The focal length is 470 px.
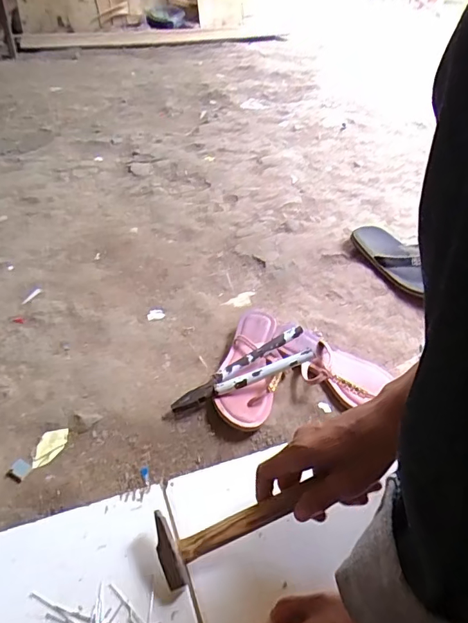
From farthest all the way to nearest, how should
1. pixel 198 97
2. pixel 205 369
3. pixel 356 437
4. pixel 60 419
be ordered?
pixel 198 97 → pixel 205 369 → pixel 60 419 → pixel 356 437

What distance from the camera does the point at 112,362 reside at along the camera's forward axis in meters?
0.743

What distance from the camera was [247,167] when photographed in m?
1.277

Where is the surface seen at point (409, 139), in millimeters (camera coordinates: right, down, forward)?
(526, -515, 1394)

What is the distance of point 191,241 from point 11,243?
1.257 ft

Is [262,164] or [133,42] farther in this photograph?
[133,42]

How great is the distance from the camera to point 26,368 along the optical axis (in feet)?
2.392

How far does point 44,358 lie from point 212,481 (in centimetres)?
39.6

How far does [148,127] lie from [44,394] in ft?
3.729

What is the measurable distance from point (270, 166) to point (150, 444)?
90.3 cm

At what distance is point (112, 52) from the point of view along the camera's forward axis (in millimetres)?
2323

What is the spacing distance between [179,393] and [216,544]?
29.9cm

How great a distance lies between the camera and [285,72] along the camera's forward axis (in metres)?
1.962

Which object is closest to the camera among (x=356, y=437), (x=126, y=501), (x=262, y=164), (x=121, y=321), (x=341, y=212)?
(x=356, y=437)

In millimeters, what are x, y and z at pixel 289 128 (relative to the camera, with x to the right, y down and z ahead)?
(178, -587, 1489)

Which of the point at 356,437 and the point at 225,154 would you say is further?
the point at 225,154

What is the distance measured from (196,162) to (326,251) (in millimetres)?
522

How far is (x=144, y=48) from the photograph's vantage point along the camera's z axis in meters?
2.261

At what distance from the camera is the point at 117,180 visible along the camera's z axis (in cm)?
125.0

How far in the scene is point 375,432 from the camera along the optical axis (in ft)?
1.274

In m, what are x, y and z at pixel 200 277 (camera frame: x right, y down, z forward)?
(-0.067, -0.069, 0.929)

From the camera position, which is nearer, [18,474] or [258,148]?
[18,474]

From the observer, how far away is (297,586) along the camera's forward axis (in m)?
0.416
